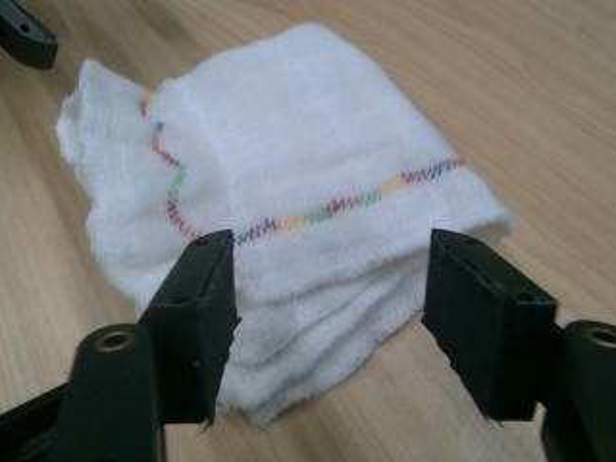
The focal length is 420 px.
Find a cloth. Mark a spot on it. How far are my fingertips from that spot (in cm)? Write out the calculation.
Where the fingertips would meet: at (328, 263), depth ≈ 11.2 cm
Cloth: at (278, 147), depth ≈ 16.6 cm
Ahead = object depth − fingertip depth = 16.6 − 11.2 = 5.4 cm
Right of the fingertips ≈ -1.6 cm
Down from the fingertips ≈ -4.2 cm
Straight-line distance = √(ahead² + right² + down²) = √(5.4² + (-1.6)² + (-4.2)²) = 7.0 cm
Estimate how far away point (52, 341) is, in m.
0.149
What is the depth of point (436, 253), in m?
0.096
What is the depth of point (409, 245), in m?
0.153
